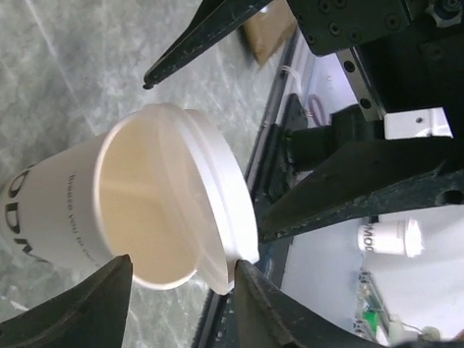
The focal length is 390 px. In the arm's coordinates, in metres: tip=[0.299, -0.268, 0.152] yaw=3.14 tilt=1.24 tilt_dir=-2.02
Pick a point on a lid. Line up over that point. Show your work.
Lid: pixel (197, 172)
Spot straight below the gripper: (141, 267)
Offset right in the image ≈ -0.009 m (measured in the arm's xy plane; from this camera angle, the point appears right of the landing spot)
Offset up in the image ≈ 0.033 m
Image right, in the arm's axes = (cos(yaw), sin(yaw)) = (cos(3.14), sin(3.14)) = (-1.000, 0.002)
Image up, in the arm's axes = (-sin(yaw), cos(yaw)) = (-0.002, -1.000)
Move = offset right * image right + offset up * image up = -0.009 * (-1.000, 0.002) + 0.033 * (-0.002, -1.000) = (0.009, -0.033) m
Target = tip + move = (0.299, -0.268) + (0.009, -0.033) = (0.308, -0.301) m
Distance to move = sqrt(0.009^2 + (-0.033)^2) = 0.034 m
Lined up already (within 0.02 m)? 0.034 >= 0.02, so no
